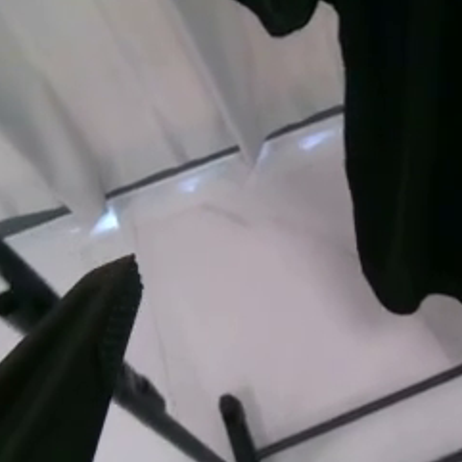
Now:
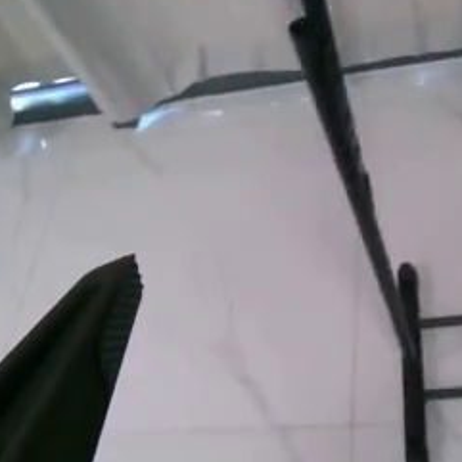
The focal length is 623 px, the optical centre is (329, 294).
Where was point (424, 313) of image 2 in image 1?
[259, 442]
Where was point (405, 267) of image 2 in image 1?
[226, 399]
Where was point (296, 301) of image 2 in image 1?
out of view
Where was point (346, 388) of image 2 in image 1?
out of view
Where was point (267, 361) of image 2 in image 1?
out of view
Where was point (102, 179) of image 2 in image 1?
out of view
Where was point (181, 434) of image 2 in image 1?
out of view
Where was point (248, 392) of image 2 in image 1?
out of view
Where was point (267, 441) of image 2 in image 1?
out of view
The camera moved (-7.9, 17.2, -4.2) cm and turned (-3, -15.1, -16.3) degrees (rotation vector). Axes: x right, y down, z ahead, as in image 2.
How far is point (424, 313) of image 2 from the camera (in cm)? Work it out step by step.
In image 1: (259, 442)
Lens distortion: small
With the camera's turn undone = (259, 442) rotated by (3, 15.1, 16.3) degrees = (388, 406)
Shift in y = 406 - 313 = 93 px
Pixels from centre = 406 - 294 = 112 px
Depth = (focal length * move down - pixels from centre * move ahead) / shift = (623 * 17.2 - 112 * (-4.2)) / 93 = (10715.6 - (-470.4)) / 93 = 11186 / 93 = 120.3 cm
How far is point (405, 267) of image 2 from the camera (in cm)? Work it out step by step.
In image 1: (226, 399)
Lens distortion: small
With the camera's turn undone = (226, 399) rotated by (3, 15.1, 16.3) degrees = (369, 355)
Shift in y = 355 - 267 = 88 px
Pixels from centre = 355 - 294 = 61 px
Depth = (focal length * move down - pixels from centre * move ahead) / shift = (623 * 17.2 - 61 * (-4.2)) / 88 = (10715.6 - (-256.2)) / 88 = 10971.8 / 88 = 124.7 cm
